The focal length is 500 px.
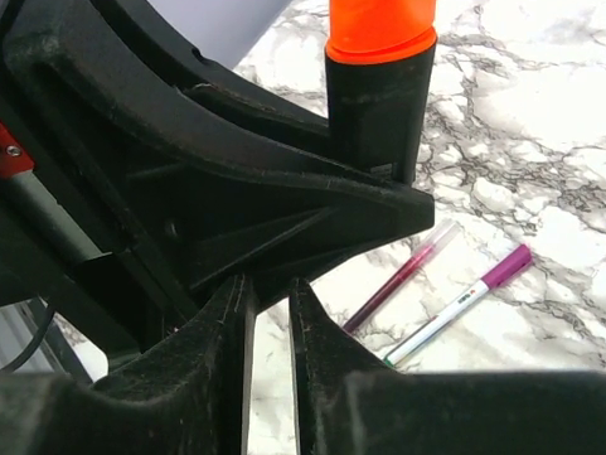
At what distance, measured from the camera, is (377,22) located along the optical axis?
0.361 feet

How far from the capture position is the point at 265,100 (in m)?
0.14

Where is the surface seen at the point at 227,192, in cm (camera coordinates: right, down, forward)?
(-2.0, -0.9, 13.2)

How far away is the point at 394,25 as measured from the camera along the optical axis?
0.11 m

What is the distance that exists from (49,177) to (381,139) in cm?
8.3

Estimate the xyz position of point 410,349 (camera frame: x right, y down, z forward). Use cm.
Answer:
(8.2, 9.4, 38.3)

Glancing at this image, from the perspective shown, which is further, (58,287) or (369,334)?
(369,334)

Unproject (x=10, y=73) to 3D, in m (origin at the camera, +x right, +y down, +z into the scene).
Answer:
(-0.049, -0.026, 0.080)

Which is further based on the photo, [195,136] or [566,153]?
[566,153]

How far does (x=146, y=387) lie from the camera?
0.07m

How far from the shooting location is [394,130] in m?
0.14

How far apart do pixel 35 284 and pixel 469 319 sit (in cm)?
32.8

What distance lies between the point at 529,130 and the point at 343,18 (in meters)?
0.37

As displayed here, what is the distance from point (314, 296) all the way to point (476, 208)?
1.063 feet

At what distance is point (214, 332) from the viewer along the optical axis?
9.8cm

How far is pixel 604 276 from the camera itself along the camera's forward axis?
350 millimetres

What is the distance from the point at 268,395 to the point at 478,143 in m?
0.28

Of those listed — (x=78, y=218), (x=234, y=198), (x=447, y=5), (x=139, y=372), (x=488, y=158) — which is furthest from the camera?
(x=447, y=5)

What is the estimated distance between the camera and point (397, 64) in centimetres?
11.8

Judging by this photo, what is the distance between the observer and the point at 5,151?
85 millimetres

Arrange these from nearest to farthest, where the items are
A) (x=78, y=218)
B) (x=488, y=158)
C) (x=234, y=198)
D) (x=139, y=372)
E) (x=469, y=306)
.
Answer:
1. (x=139, y=372)
2. (x=78, y=218)
3. (x=234, y=198)
4. (x=469, y=306)
5. (x=488, y=158)

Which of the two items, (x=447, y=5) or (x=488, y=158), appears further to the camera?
(x=447, y=5)

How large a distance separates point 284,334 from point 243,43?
0.44 m
